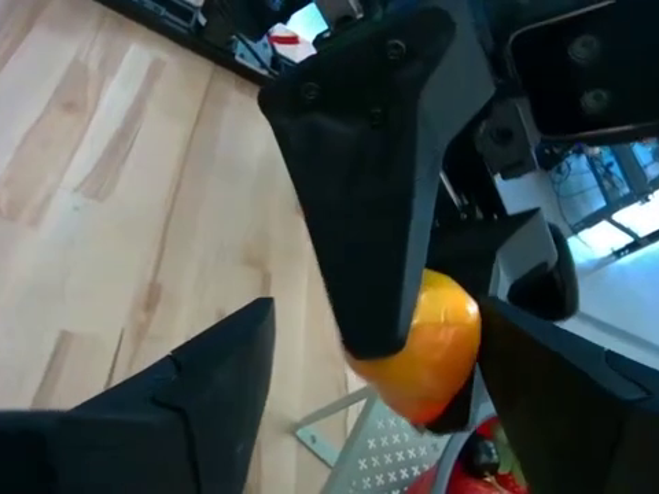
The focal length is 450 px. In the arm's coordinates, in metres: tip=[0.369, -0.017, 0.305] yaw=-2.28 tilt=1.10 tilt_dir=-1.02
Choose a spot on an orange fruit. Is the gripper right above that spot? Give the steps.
Orange fruit: pixel (424, 343)
Spot straight below the gripper: (386, 320)
Error right in the picture: about -0.003 m
Error up in the picture: about -0.013 m
Picture right, in the arm's axes = (cos(yaw), sin(yaw)) = (cos(-2.28), sin(-2.28)) = (-0.651, -0.759)
Picture up, in the arm's axes = (-sin(yaw), cos(yaw)) = (0.759, -0.651)
Move = error right * picture right + error up * picture up = -0.003 * (-0.651, -0.759) + (-0.013) * (0.759, -0.651) = (-0.008, 0.011) m
New position = tip + move = (0.369, -0.017) + (-0.008, 0.011) = (0.361, -0.006) m
Distance to move = sqrt((-0.008)^2 + 0.011^2) = 0.014 m
Lined up (within 0.02 m)? 0.014 < 0.02, so yes
